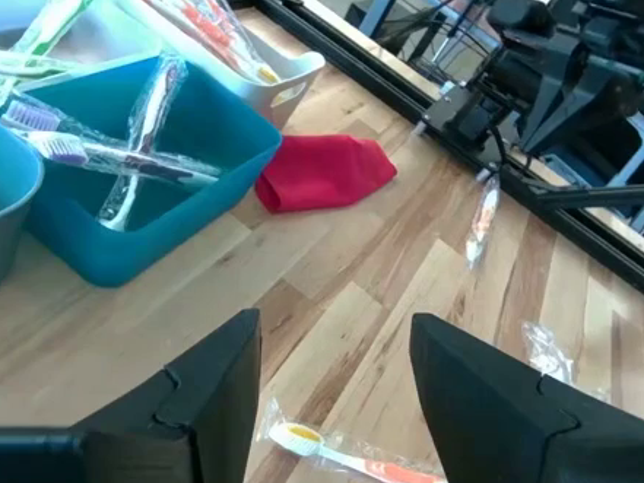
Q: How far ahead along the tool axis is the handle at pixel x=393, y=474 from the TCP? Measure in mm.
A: ~141 mm
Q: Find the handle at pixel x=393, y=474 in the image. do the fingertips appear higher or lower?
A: Higher
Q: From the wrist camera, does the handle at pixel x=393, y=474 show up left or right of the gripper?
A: Right
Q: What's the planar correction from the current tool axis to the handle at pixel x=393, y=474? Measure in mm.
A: Right by 56 mm, down by 182 mm
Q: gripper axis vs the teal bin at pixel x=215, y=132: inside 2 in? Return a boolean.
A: False
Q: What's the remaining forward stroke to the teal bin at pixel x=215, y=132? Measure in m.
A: ~0.324 m
